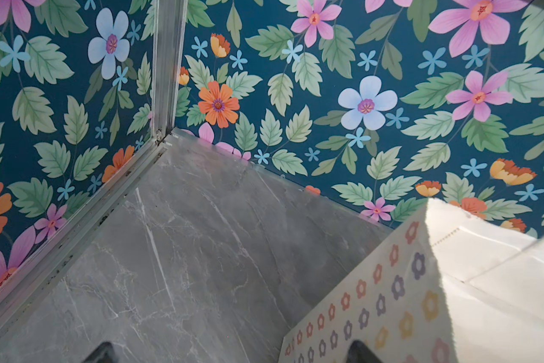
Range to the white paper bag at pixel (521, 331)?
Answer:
22.3 centimeters
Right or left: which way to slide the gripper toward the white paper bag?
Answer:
right
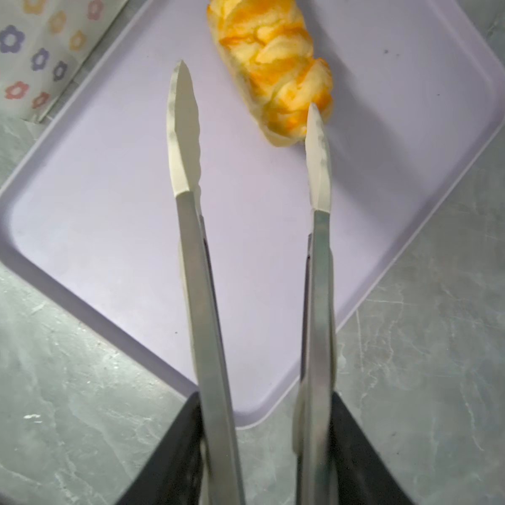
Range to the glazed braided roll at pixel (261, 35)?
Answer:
18.5 centimeters
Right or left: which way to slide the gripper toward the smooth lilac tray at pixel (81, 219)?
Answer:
left
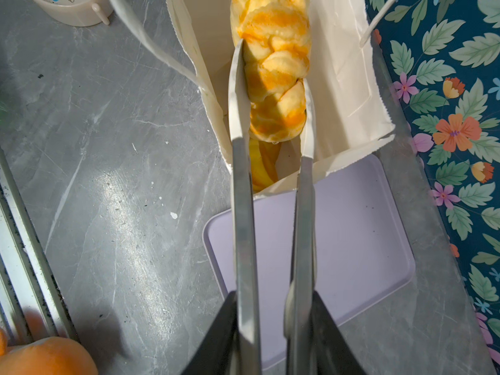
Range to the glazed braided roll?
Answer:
14.2 centimeters
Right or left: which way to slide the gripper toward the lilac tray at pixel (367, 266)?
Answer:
right
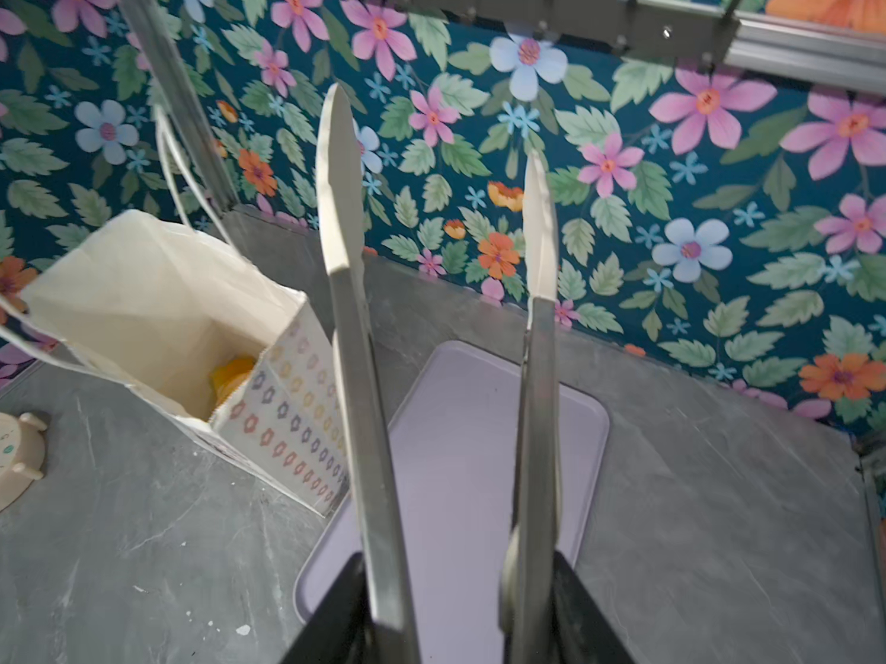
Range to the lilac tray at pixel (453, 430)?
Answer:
54.0 centimeters
